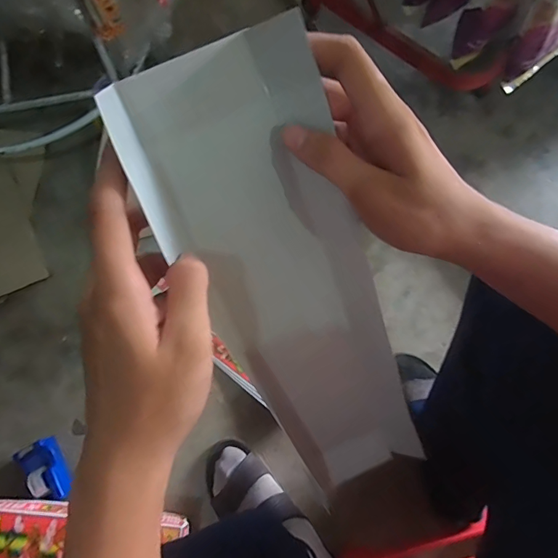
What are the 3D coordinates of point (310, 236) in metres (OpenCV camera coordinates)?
(0.022, -0.030, 0.293)

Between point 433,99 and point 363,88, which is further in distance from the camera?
point 433,99

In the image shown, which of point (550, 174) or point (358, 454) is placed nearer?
point (358, 454)

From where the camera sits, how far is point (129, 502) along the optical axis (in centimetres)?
20.2

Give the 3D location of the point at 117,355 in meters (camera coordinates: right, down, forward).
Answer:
(-0.078, 0.037, 0.201)

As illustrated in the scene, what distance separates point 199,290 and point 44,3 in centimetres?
86.8

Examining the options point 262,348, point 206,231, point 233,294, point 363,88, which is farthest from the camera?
point 262,348

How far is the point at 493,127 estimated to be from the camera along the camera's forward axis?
909mm

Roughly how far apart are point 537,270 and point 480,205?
56 millimetres

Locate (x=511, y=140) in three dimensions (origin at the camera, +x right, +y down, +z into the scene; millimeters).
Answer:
(503, -301, 908)

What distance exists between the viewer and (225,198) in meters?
0.26

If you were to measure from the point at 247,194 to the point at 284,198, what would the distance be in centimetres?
2.6

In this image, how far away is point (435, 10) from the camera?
648 millimetres

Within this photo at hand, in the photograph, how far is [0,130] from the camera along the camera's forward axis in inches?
35.05

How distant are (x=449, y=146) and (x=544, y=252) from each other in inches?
30.30

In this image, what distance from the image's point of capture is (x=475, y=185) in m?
0.93

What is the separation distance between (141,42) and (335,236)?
2.674 feet

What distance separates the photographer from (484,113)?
920 millimetres

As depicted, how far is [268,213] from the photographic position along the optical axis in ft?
0.91

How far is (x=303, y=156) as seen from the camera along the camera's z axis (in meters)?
0.25

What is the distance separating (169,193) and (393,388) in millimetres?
236

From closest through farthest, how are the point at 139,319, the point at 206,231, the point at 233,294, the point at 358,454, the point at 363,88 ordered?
the point at 139,319 < the point at 363,88 < the point at 206,231 < the point at 233,294 < the point at 358,454
